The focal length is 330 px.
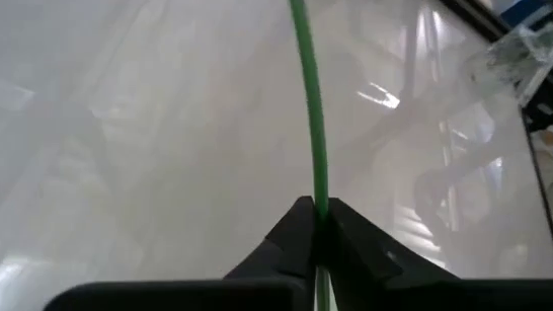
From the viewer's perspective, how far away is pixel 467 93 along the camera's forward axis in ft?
1.476

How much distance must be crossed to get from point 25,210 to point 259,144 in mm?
142

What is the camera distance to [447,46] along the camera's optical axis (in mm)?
473

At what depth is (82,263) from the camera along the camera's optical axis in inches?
6.55

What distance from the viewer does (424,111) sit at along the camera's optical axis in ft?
1.233

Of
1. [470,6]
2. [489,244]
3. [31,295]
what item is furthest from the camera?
[470,6]

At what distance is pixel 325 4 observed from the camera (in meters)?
0.356

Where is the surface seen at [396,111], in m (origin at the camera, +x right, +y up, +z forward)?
(0.129, 0.047, 0.348)

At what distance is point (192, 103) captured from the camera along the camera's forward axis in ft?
0.756

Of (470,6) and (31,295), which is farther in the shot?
(470,6)

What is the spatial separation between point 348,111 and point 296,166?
9.2 centimetres

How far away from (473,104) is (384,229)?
283 mm

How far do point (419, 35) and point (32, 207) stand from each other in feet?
1.511

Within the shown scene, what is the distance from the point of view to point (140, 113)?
8.24 inches

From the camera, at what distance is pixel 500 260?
1.125ft

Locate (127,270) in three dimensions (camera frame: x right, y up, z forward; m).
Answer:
(-0.078, -0.061, 0.174)

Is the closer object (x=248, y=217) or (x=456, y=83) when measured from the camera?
(x=248, y=217)
